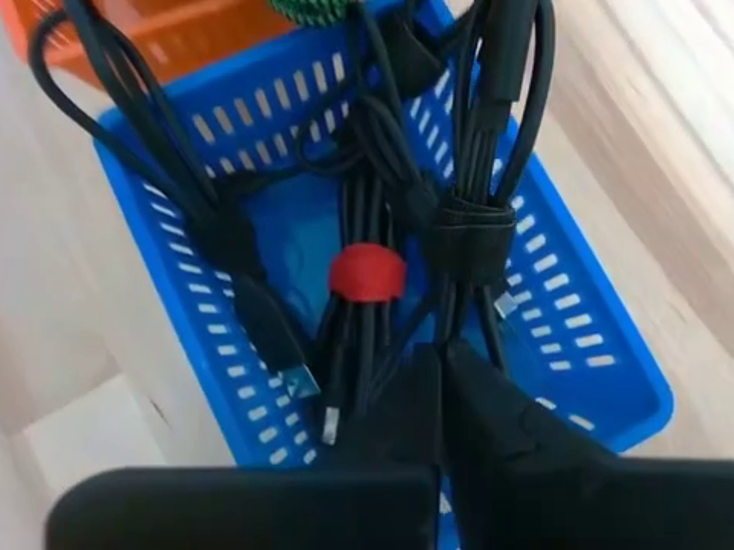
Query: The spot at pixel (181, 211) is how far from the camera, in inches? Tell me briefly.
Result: The spot at pixel (181, 211) sits 6.2 inches from the camera.
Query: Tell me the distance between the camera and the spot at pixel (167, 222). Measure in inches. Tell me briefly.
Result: The depth of the spot at pixel (167, 222) is 6.0 inches.
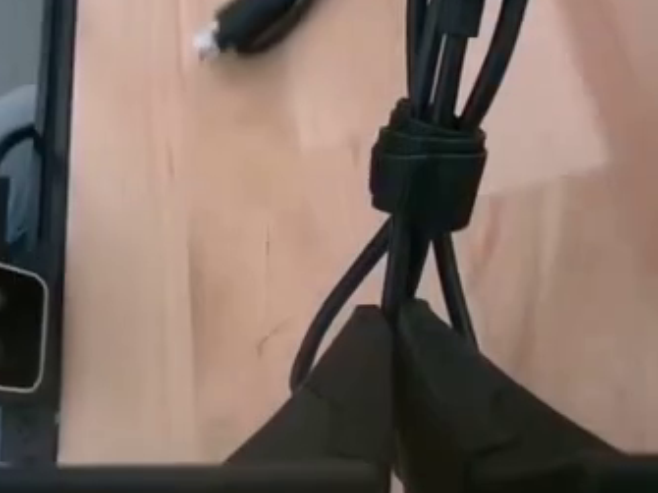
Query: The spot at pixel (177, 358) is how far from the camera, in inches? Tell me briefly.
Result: The spot at pixel (177, 358) sits 8.4 inches from the camera.
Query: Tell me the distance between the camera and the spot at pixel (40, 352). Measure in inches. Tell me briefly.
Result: The depth of the spot at pixel (40, 352) is 8.8 inches.
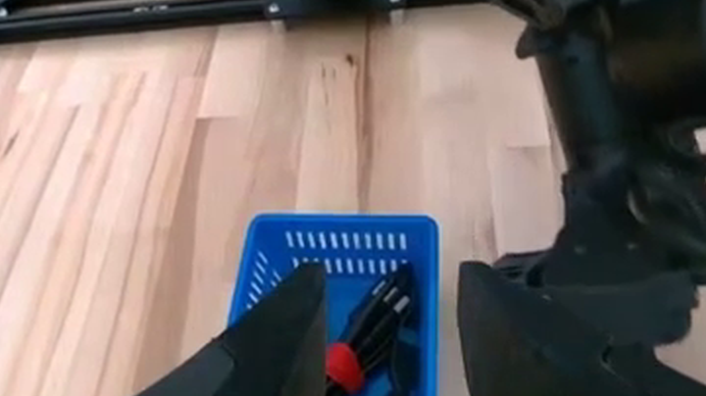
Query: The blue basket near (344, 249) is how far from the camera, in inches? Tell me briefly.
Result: The blue basket near (344, 249) sits 15.7 inches from the camera.
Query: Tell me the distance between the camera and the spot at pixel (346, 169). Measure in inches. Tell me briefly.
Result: The depth of the spot at pixel (346, 169) is 18.7 inches.
